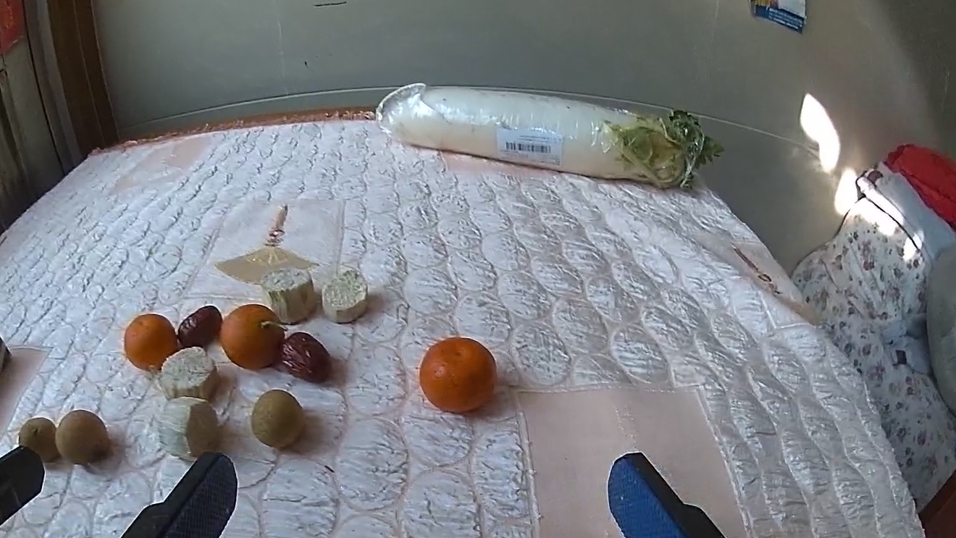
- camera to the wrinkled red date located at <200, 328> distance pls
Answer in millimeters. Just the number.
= 230
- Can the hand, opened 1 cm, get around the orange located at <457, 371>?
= No.
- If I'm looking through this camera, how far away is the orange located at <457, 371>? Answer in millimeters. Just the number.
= 187
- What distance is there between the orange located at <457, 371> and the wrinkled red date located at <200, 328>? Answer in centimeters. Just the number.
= 14.5
